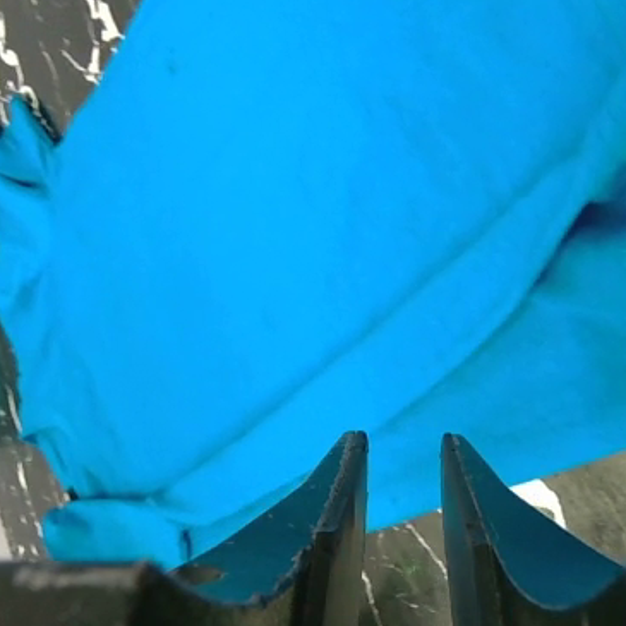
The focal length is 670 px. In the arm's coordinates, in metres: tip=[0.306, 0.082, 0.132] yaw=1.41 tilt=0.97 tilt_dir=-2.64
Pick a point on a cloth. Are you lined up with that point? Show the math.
Cloth: at (412, 192)
Where the gripper would land if lowered straight down: (620, 377)
Gap right in the picture ≈ -0.096 m
Gap up in the picture ≈ 0.067 m
Picture right, in the arm's axes = (cos(yaw), sin(yaw)) = (cos(1.41), sin(1.41)) = (0.160, 0.987)
Picture up, in the arm's axes = (-sin(yaw), cos(yaw)) = (-0.987, 0.160)
Move = gap right × picture right + gap up × picture up = -0.096 × (0.160, 0.987) + 0.067 × (-0.987, 0.160) = (-0.081, -0.084) m
New position = tip + move = (0.306, 0.082) + (-0.081, -0.084) = (0.225, -0.002) m
Distance to move = √((-0.081)² + (-0.084)²) = 0.117 m
Lined up (within 0.02 m)? 0.117 ≥ 0.02, so no
